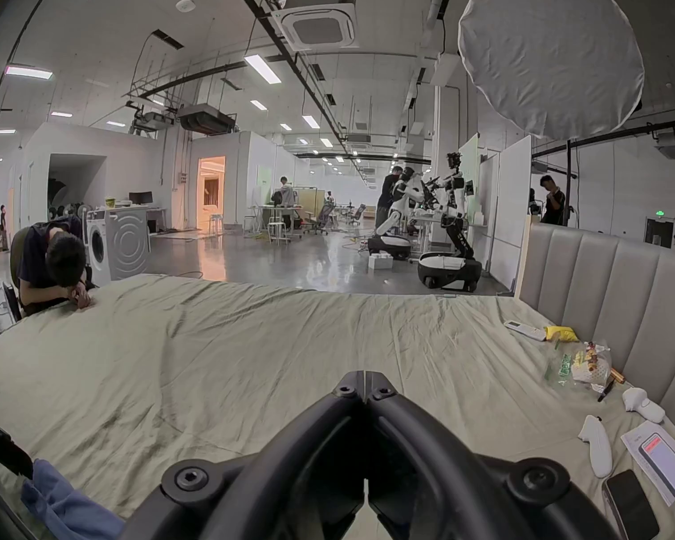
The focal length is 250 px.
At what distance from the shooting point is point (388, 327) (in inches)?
28.59

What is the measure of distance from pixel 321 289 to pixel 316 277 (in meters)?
0.46

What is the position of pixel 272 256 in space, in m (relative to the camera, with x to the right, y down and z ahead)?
(-1.115, -0.225, 4.259)

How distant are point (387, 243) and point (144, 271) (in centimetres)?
338.5

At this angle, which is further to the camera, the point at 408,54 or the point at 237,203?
the point at 237,203

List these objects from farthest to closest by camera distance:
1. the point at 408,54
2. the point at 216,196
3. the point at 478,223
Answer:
the point at 216,196 → the point at 408,54 → the point at 478,223

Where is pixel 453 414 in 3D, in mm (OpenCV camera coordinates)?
(203, 264, 376)

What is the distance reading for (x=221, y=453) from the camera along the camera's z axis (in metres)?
0.29

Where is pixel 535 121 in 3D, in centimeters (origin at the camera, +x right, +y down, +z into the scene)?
(87.1, -67.7, 76.3)

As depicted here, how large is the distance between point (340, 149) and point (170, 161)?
204.03 inches

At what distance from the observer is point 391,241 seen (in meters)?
3.92

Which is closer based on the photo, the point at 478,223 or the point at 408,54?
the point at 478,223

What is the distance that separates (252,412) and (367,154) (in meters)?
7.67

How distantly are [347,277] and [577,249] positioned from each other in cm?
273.7

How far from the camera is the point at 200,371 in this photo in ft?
1.57

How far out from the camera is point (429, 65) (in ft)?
15.08

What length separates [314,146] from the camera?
730.0 centimetres

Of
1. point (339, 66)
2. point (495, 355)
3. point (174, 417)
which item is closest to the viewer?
point (174, 417)

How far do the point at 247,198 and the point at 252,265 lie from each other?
3.89 meters

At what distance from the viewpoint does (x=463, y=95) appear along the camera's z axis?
15.497 ft

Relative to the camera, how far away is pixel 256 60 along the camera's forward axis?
10.628 feet

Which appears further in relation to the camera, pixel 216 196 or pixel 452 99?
pixel 216 196

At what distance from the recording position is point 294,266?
12.054ft
